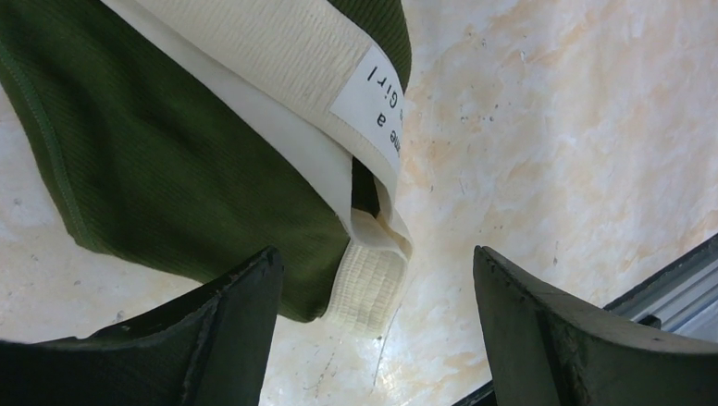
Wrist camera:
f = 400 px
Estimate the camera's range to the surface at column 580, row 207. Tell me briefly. 11.7 in from the camera.
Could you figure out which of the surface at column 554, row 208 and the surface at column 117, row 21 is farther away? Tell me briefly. The surface at column 554, row 208 is further.
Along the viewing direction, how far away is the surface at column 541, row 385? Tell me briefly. Looks like 3.4 in.
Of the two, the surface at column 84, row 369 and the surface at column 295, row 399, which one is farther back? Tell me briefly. The surface at column 295, row 399, it's more distant.
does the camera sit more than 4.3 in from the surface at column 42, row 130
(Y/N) Y
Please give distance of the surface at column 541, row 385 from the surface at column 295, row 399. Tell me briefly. About 7.4 in, straight-line.
